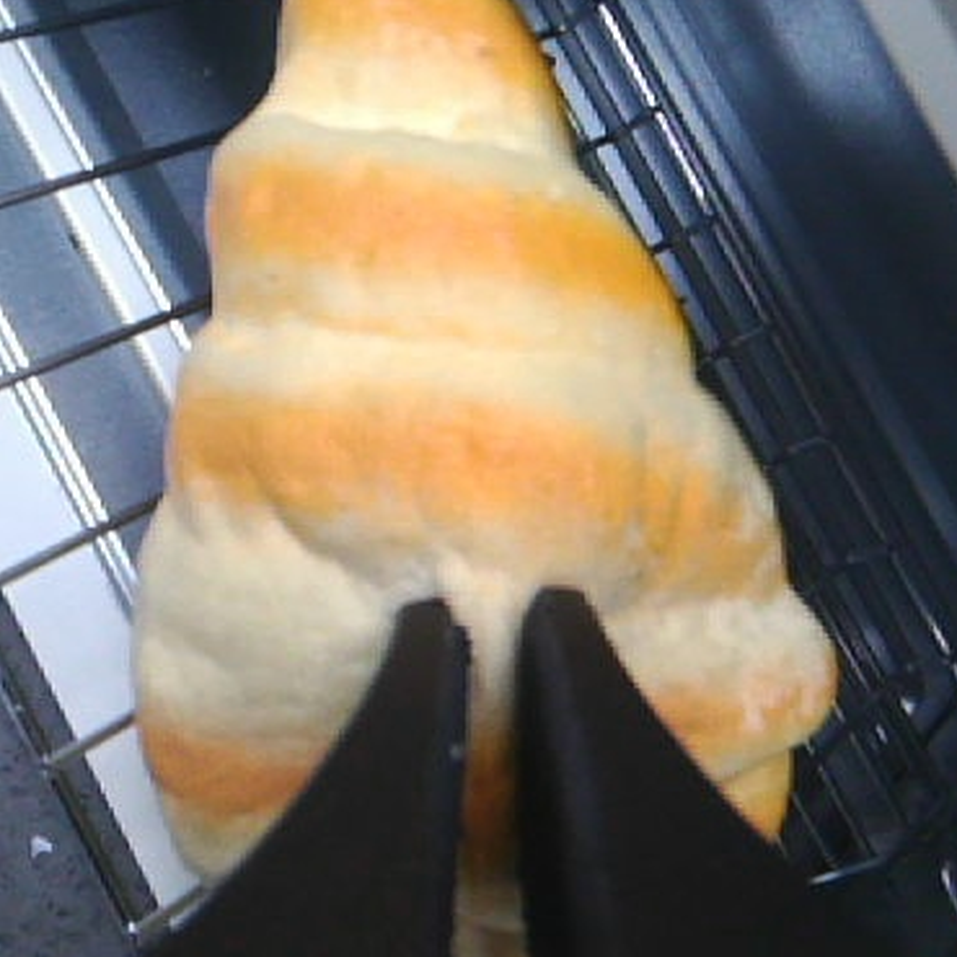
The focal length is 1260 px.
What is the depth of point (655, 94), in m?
0.286
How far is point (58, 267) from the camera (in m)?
0.217
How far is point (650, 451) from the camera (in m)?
0.124
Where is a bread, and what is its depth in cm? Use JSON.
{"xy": [438, 397], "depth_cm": 11.6}
